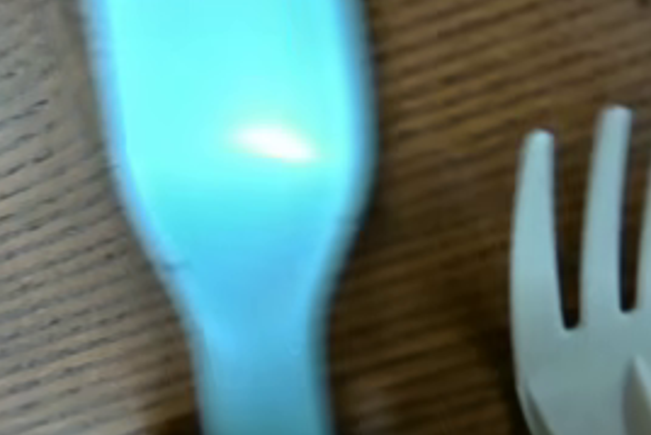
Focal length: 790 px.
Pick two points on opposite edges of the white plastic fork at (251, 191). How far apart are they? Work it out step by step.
Physical size ≈ 2.6 cm
Opposite edges: (126, 213), (371, 171)
Size in the image = √((371 - 126)² + (213 - 171)²) = 249 px
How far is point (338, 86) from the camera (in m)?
0.08
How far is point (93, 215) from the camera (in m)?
0.09
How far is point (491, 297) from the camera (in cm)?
9.0
